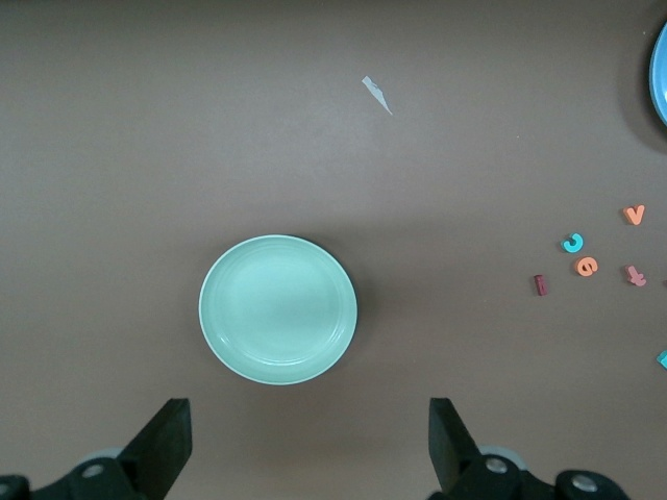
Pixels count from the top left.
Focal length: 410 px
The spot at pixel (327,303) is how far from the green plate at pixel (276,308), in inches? 2.6 in.
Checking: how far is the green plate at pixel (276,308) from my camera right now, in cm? 52.4 cm.
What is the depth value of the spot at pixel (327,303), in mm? 523 mm.
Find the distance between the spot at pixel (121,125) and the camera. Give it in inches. 19.0 in.
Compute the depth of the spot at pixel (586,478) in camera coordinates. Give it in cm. 9.5 cm.
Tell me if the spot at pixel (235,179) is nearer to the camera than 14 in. No.
